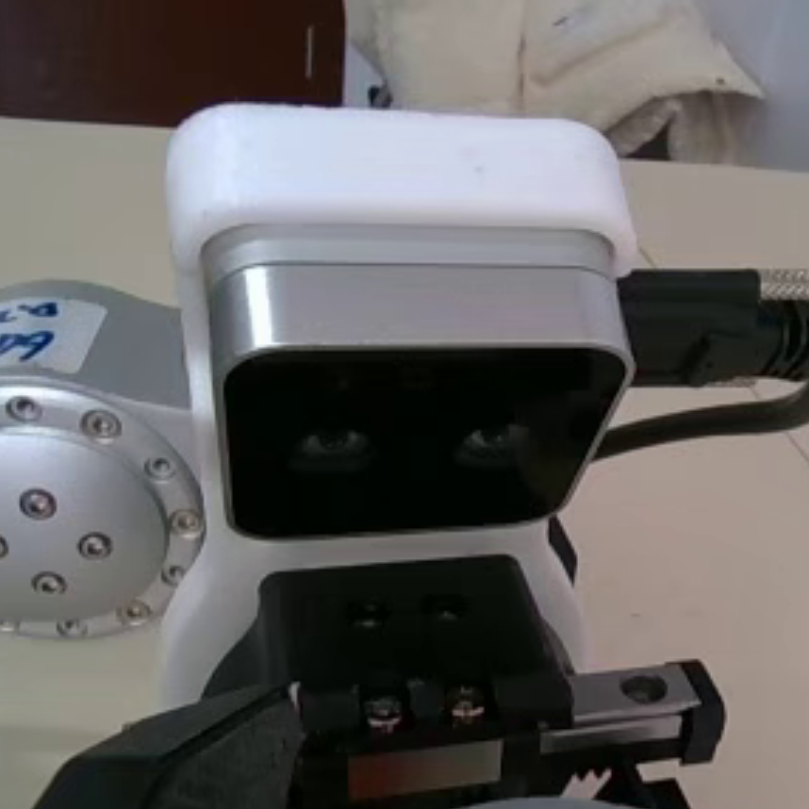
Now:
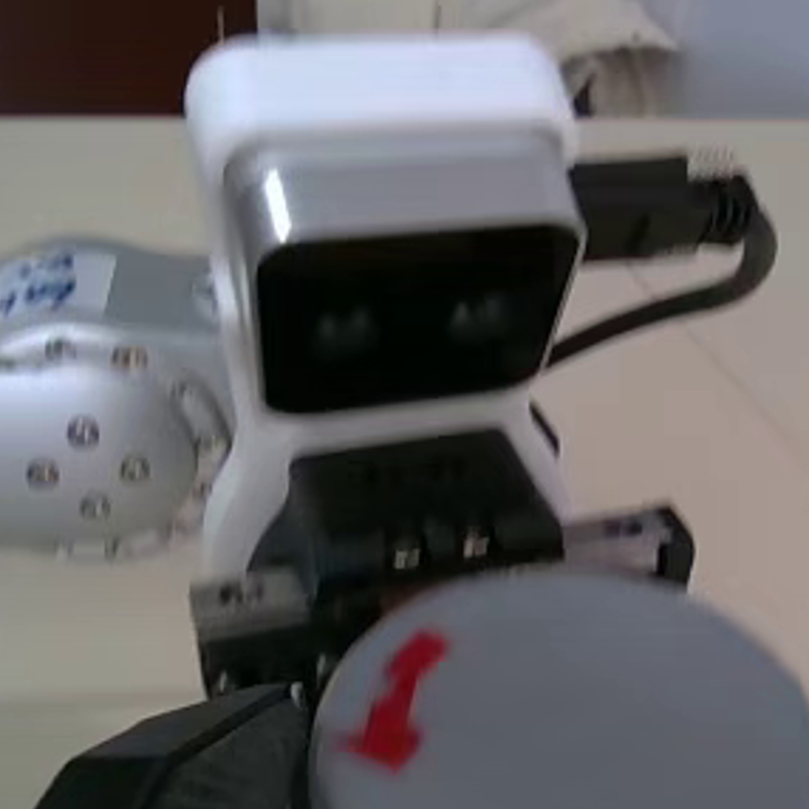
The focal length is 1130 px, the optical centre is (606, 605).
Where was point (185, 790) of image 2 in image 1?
on the gripper
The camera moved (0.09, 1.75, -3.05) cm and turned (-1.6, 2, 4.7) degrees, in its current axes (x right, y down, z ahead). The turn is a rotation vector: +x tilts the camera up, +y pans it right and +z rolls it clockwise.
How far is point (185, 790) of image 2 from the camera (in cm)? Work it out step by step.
Same point in image 1: it moves with the camera, so can't triangulate
Depth ≈ 7.6 cm
